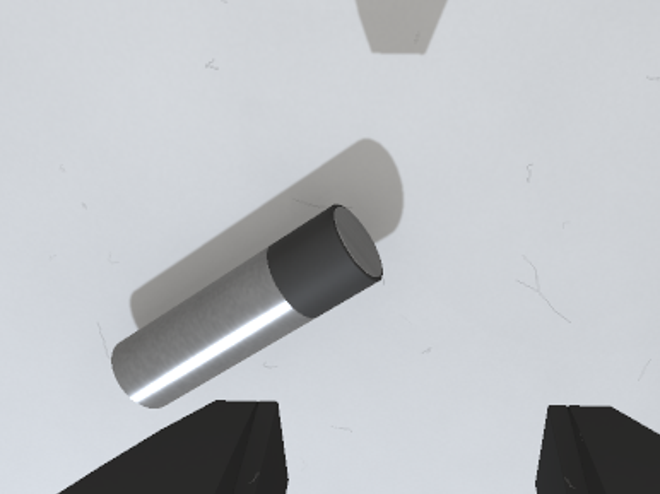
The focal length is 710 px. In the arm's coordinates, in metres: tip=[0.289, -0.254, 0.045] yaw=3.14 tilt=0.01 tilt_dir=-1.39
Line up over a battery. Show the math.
Battery: at (248, 308)
Where the gripper would land: (415, 262)
Gap right in the image ≈ -0.027 m
Gap up in the image ≈ -0.002 m
Image right, in the arm's axes = (cos(yaw), sin(yaw)) = (cos(3.14), sin(3.14)) = (-1.000, 0.002)
Image up, in the arm's axes = (-sin(yaw), cos(yaw)) = (-0.002, -1.000)
Move = gap right × image right + gap up × image up = -0.027 × (-1.000, 0.002) + (-0.002) × (-0.002, -1.000) = (0.027, 0.002) m
New position = tip + move = (0.289, -0.254) + (0.027, 0.002) = (0.316, -0.252) m
Length of the move = √(0.027² + 0.002²) = 0.027 m
Lined up before moving (within 0.02 m)? 0.027 ≥ 0.02, so no
